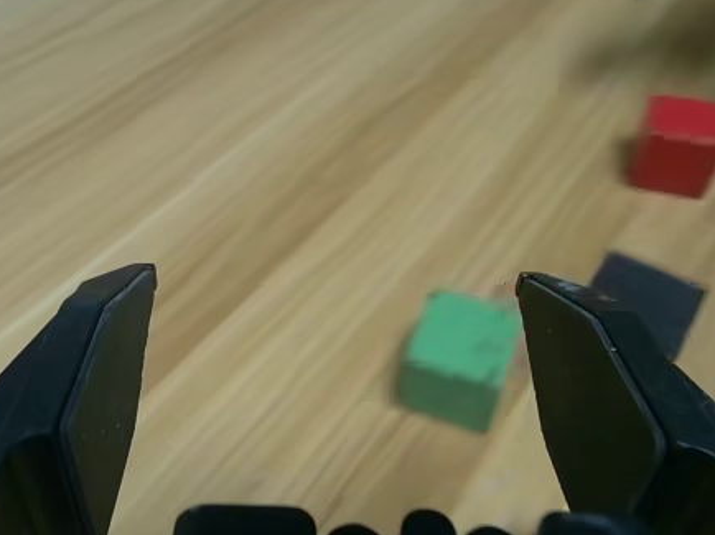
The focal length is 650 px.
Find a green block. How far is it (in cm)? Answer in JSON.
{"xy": [460, 358], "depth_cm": 25.1}
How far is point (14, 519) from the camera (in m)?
0.072
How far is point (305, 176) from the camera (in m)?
0.394
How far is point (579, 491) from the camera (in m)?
0.097
